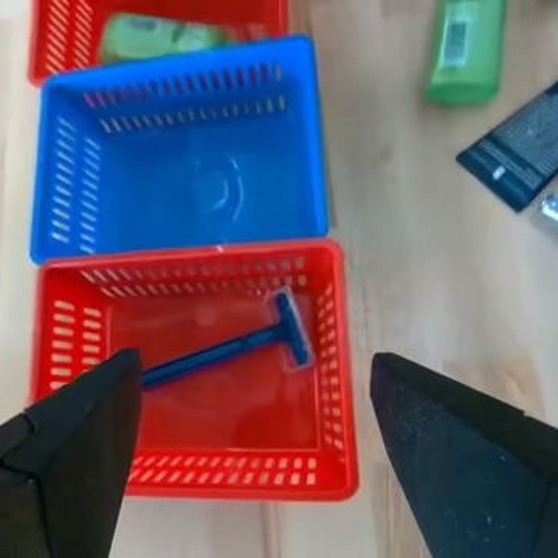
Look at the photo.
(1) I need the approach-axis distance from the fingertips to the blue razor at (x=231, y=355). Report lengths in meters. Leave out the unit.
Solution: 0.145
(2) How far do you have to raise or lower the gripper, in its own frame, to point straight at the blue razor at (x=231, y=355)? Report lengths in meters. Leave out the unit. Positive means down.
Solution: 0.074
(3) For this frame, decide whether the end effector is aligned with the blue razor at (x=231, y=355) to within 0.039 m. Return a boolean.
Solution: False
